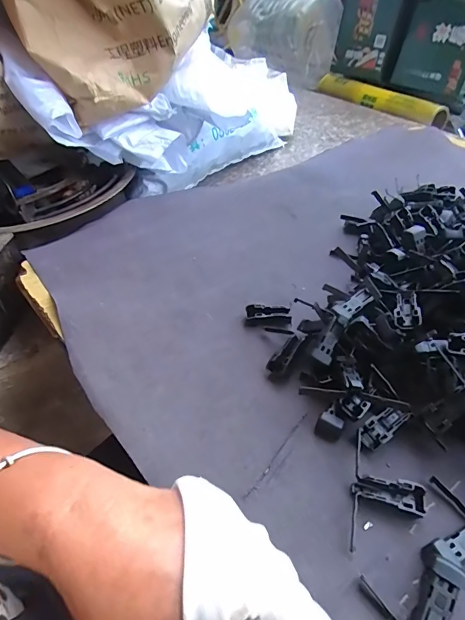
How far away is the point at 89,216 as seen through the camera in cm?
56.4

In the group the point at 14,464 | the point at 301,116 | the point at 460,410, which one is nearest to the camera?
the point at 14,464

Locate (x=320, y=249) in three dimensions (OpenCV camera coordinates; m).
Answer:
(0.118, -0.081, 0.543)

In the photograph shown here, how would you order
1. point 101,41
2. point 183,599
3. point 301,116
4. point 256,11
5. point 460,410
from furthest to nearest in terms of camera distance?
point 256,11 → point 301,116 → point 101,41 → point 460,410 → point 183,599

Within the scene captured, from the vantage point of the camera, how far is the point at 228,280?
48.3 cm

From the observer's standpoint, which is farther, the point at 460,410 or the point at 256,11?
the point at 256,11

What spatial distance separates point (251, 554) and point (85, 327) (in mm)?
289

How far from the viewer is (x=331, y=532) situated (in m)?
0.279

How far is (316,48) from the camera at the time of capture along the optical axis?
1272mm

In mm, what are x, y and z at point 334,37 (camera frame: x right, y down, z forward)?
(320, -857, 1275)

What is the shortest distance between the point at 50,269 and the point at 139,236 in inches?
4.71

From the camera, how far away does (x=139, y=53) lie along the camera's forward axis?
0.543 metres

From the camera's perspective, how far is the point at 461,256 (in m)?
0.400

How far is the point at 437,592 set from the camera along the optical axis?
0.787ft

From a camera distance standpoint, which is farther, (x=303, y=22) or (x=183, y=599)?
(x=303, y=22)

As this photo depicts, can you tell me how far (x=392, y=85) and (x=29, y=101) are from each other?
113.4 cm

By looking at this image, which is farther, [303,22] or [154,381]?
[303,22]

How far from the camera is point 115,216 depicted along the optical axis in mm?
571

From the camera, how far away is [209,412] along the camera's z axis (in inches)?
13.50

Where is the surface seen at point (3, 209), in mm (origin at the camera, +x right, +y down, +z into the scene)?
(-292, -128, 517)

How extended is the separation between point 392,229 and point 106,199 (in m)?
0.390

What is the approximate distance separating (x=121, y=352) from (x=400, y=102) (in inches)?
44.69
